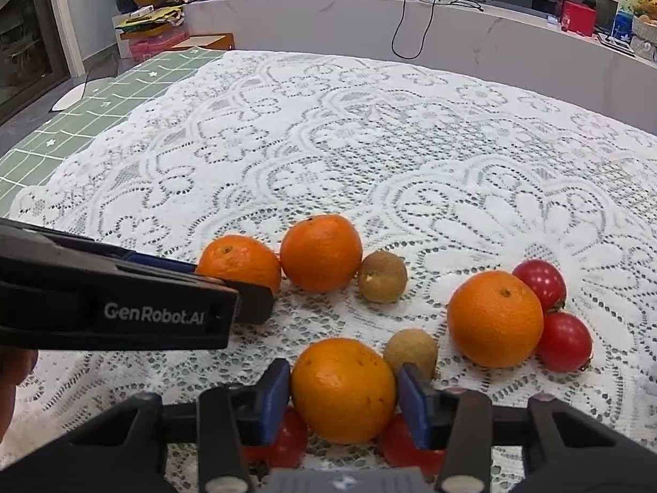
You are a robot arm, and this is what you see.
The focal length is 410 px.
Okay, the green grid mat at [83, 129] versus the kiwi: which one's closer to the camera? -> That would be the kiwi.
If you stretched a string from the green grid mat straight to the kiwi at [383, 277], how long would it be? -> Close to 0.434 m.
The kiwi less wide than 0.012 m? Return a boolean. -> False
